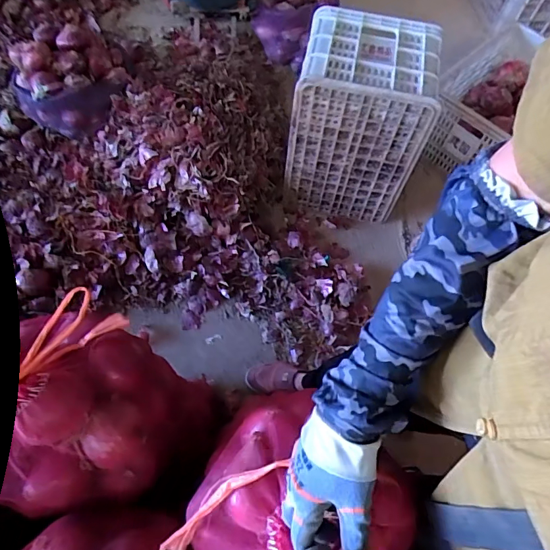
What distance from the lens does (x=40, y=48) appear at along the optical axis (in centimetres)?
133.6

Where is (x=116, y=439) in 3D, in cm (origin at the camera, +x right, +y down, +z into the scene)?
(-20.4, 21.3, 55.4)

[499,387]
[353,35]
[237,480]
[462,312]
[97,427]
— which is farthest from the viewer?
[353,35]

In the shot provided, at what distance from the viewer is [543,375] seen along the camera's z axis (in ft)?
0.762

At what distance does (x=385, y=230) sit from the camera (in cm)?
148.0

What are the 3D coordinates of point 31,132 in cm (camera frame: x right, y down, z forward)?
(-89.9, -52.7, 157.1)

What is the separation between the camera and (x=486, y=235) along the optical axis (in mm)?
316

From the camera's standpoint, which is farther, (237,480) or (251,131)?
(251,131)

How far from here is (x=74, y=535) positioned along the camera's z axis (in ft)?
1.745

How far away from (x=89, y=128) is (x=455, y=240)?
1498mm

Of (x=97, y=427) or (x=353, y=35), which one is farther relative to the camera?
(x=353, y=35)

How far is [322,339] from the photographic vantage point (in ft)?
4.162

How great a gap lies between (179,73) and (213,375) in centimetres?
131.9

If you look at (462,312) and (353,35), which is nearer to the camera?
(462,312)

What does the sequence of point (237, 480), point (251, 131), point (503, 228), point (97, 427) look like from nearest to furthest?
point (503, 228) → point (237, 480) → point (97, 427) → point (251, 131)

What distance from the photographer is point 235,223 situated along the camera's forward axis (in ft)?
4.449

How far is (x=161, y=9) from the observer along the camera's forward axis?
2.047m

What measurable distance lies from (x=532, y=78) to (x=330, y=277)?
1.080 meters

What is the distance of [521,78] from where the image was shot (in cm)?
169.3

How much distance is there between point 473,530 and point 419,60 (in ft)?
3.538

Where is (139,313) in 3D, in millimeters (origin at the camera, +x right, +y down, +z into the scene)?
(-399, 114, 1256)

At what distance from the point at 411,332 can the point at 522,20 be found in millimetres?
2102

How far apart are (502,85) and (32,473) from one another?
6.419 feet
